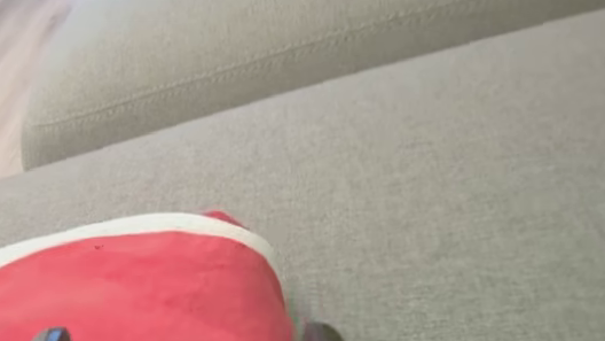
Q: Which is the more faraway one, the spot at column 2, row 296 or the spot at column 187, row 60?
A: the spot at column 187, row 60
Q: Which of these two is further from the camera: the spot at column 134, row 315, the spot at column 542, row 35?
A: the spot at column 542, row 35
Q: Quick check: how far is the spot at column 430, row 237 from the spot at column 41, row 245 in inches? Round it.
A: roughly 6 inches
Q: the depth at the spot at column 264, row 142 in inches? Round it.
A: roughly 12 inches
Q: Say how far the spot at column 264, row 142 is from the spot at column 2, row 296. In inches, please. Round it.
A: roughly 7 inches
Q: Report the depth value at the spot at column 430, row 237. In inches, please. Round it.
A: roughly 9 inches
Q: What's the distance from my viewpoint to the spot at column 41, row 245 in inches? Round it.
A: roughly 7 inches
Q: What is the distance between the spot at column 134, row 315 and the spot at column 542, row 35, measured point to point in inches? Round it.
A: roughly 11 inches
